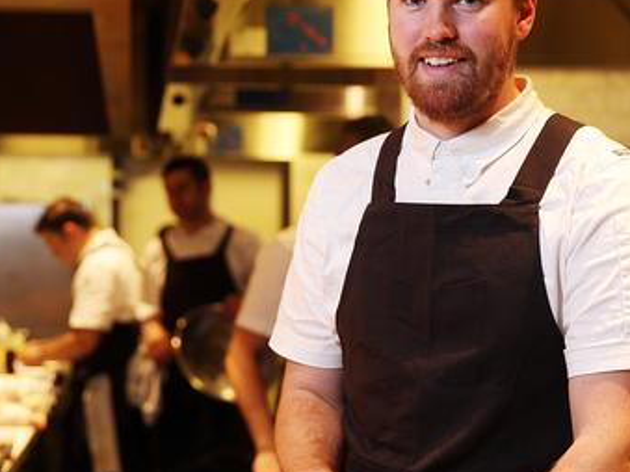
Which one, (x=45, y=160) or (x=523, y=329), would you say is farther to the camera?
(x=45, y=160)

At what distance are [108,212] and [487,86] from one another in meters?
8.15

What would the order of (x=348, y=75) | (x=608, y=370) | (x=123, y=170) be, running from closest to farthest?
(x=608, y=370) < (x=348, y=75) < (x=123, y=170)

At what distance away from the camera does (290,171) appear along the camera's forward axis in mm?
9889

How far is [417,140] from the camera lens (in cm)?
249

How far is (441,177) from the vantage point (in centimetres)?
244

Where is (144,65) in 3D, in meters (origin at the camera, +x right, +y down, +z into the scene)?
(-0.95, -0.95, 9.80)

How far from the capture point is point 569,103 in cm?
597

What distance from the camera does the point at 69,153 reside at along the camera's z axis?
10352mm

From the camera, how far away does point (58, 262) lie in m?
10.2

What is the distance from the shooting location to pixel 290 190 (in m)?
9.75

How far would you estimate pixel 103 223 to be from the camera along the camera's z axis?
34.1ft

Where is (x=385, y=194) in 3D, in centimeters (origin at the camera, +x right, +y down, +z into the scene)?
(10, -6, 249)

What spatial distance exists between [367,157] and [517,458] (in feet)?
1.69

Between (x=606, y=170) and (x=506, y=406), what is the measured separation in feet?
1.11

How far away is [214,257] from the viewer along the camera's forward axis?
7.62m

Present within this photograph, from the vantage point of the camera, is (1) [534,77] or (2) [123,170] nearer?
(1) [534,77]

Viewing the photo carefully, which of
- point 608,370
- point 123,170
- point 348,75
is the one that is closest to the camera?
point 608,370

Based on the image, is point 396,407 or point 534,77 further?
point 534,77

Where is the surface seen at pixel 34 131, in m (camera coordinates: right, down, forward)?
(-1.52, -0.57, 9.54)

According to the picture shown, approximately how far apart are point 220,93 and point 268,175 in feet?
13.8

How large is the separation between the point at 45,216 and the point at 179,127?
97cm

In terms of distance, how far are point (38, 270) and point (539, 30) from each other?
508 cm
